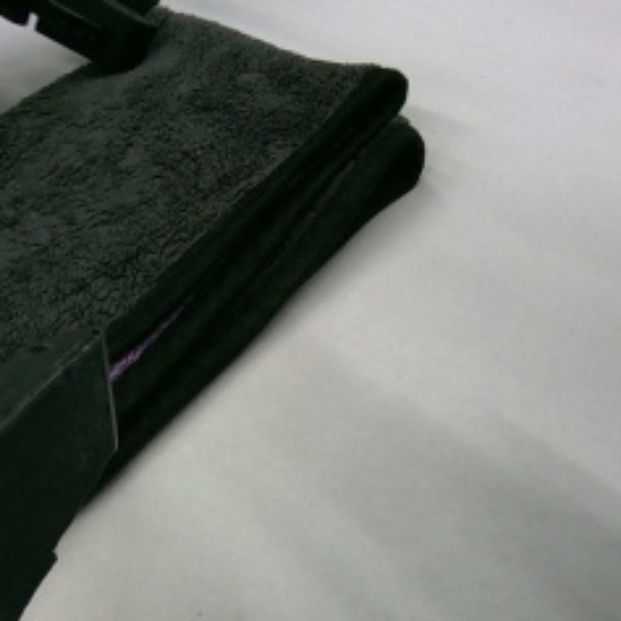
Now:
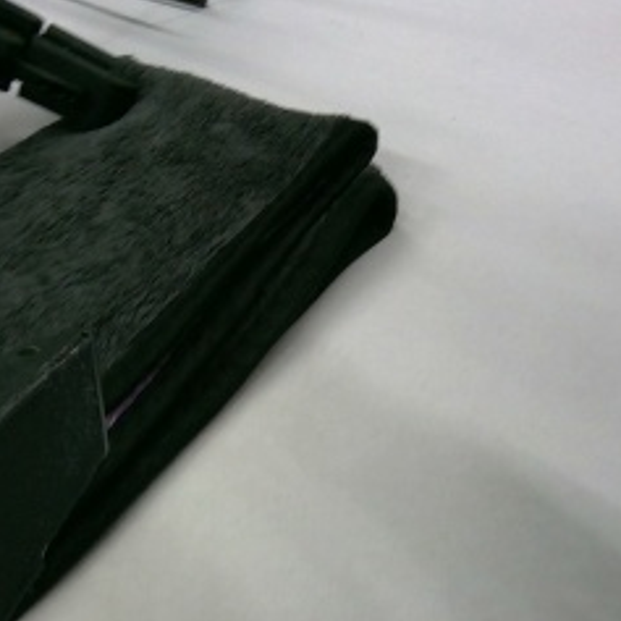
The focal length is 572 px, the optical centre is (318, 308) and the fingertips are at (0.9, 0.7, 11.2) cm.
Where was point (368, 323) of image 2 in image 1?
[392, 272]
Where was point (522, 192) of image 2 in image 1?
[549, 151]
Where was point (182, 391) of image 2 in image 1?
[205, 330]
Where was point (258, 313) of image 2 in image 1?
[283, 256]
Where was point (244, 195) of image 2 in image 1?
[271, 142]
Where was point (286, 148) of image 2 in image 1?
[315, 97]
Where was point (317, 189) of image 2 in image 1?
[345, 137]
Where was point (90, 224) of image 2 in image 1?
[115, 168]
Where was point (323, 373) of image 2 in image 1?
[345, 319]
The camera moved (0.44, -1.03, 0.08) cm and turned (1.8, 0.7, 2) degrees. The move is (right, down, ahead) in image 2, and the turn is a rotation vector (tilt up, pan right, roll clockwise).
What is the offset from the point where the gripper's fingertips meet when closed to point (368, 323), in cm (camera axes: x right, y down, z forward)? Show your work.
Match in image 1: (392, 272)
Lens distortion: small
Corrected for the turn = (392, 272) rotated by (-1.8, -0.7, -2) degrees = (384, 288)
Disparity in y = 288 - 323 = -35 px
Pixels from centre = 288 - 308 = -20 px
Depth = (focal length · move down - pixels from centre · move ahead) / disparity = (572 · (-1.03) - (-20) · 0.08) / (-35) = (-589.16 - (-1.6)) / (-35) = -587.56 / (-35) = 16.8 cm
Right of the camera = (x - centre x) · depth / focal length = (368 - 318) · 16.8 / 572 = 1.5 cm
Down from the camera = (y - centre y) · depth / focal length = (323 - 308) · 16.8 / 572 = 0.4 cm
From the fingertips = (right, down, depth) - fingertips = (1.5, 0.4, 16.8) - (0.9, 0.7, 11.2) = (0.6, -0.3, 5.6) cm
If I closed now, would that point be between the fingertips? no
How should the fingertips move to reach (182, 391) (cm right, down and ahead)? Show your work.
Match in image 1: (205, 330)
Lens distortion: small
Corrected for the turn = (205, 330) rotated by (-1.8, -0.7, -2) degrees = (199, 352)
Disparity in y = 352 - 391 = -39 px
Pixels from centre = 352 - 308 = 44 px
Depth = (focal length · move down - pixels from centre · move ahead) / disparity = (572 · (-1.03) - 44 · 0.08) / (-39) = (-589.16 - 3.52) / (-39) = -592.68 / (-39) = 15.2 cm
Right of the camera = (x - centre x) · depth / focal length = (182 - 318) · 15.2 / 572 = -3.6 cm
Down from the camera = (y - centre y) · depth / focal length = (391 - 308) · 15.2 / 572 = 2.2 cm
From the fingertips = (right, down, depth) - fingertips = (-3.6, 2.2, 15.2) - (0.9, 0.7, 11.2) = (-4.5, 1.5, 4.0) cm
If I closed now, would that point be between the fingertips? no
